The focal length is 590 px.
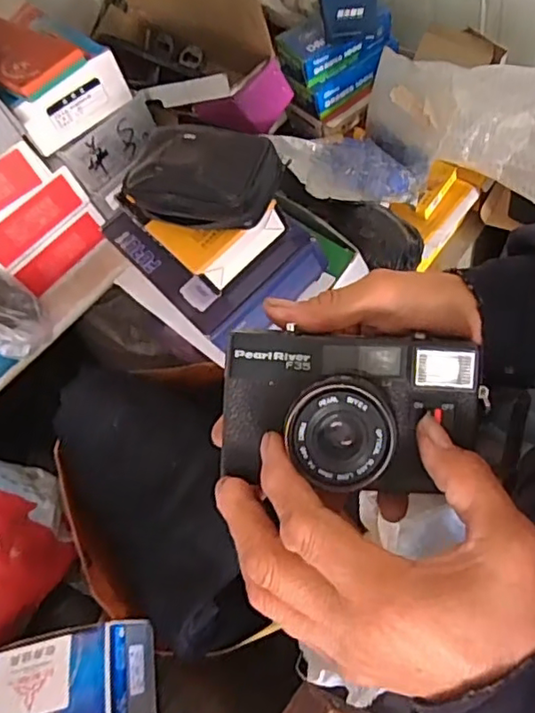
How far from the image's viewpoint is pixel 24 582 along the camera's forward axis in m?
0.640

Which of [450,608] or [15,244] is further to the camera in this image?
[15,244]

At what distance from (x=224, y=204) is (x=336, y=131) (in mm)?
430

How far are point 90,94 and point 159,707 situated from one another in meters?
0.665

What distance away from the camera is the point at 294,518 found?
0.811 ft

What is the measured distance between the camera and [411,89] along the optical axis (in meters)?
0.738

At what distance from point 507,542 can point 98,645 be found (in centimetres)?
45.5

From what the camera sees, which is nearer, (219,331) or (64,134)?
(219,331)

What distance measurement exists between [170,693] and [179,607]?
9.7 cm

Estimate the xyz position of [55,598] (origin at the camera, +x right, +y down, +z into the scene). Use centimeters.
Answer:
(-20.2, 24.3, 69.4)

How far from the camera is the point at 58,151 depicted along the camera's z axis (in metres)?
0.760

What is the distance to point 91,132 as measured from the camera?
30.42 inches

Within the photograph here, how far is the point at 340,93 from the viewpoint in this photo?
2.795ft

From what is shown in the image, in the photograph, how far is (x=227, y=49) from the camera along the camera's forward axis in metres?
0.833

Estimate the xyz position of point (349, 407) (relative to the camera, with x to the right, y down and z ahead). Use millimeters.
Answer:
(40, 22, 262)

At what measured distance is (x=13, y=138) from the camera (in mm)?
697

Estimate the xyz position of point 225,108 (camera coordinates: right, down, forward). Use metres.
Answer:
(-0.047, -0.335, 0.785)

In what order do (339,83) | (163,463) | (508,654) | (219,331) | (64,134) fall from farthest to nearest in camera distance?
(339,83), (64,134), (163,463), (219,331), (508,654)

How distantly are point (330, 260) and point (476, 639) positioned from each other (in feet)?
1.512

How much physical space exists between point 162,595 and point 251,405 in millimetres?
375

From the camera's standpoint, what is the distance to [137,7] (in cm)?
83.4

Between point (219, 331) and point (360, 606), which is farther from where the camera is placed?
point (219, 331)

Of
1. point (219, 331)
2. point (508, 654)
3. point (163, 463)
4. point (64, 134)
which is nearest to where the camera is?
point (508, 654)
